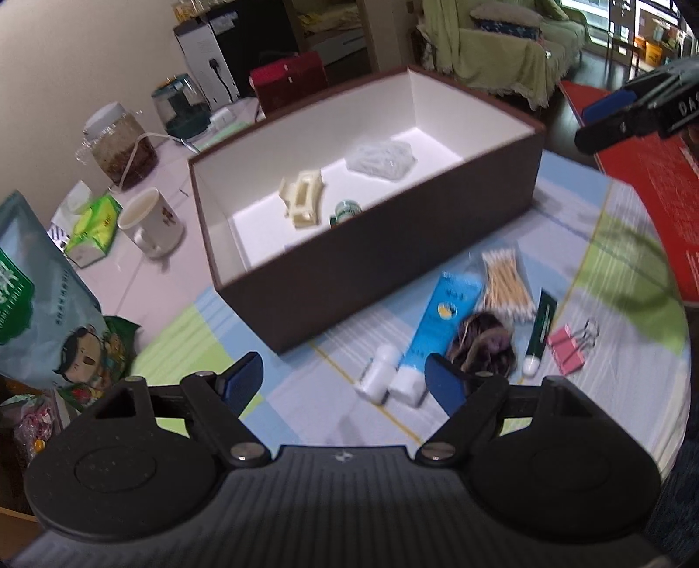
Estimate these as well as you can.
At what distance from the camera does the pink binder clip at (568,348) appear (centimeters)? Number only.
23.6
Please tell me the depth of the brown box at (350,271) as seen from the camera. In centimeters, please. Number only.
27.2
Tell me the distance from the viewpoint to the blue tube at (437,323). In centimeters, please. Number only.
27.8
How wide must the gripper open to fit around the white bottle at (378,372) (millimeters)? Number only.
24
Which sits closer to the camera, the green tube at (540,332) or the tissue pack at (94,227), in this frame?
green tube
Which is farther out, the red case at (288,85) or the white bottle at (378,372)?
red case
